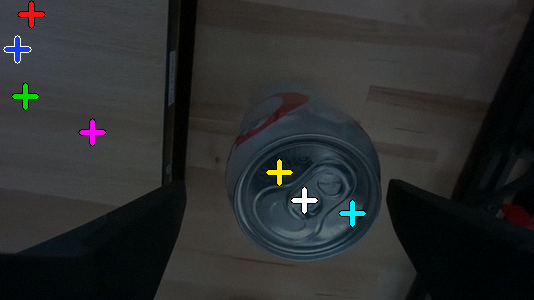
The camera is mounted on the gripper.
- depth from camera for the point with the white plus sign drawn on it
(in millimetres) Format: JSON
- {"answer_mm": 115}
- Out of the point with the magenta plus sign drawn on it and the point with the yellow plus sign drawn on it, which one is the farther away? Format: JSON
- {"answer": "point with the magenta plus sign drawn on it"}
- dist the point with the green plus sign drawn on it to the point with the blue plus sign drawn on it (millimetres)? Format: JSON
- {"answer_mm": 27}
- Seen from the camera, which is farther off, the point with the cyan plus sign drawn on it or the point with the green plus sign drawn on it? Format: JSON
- {"answer": "point with the green plus sign drawn on it"}
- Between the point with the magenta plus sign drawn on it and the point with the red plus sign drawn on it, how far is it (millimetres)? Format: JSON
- {"answer_mm": 70}
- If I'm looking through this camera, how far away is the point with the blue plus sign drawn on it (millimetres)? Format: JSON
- {"answer_mm": 155}
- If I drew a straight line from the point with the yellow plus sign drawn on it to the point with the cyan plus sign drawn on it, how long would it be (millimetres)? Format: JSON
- {"answer_mm": 35}
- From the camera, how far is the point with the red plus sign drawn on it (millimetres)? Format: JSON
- {"answer_mm": 148}
